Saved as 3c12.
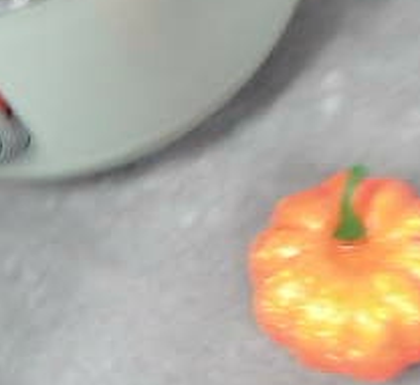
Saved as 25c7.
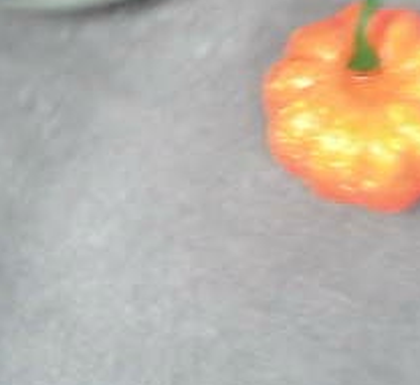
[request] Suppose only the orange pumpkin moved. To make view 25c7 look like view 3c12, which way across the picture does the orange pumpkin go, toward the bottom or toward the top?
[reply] toward the bottom
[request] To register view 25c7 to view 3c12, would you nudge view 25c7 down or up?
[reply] down
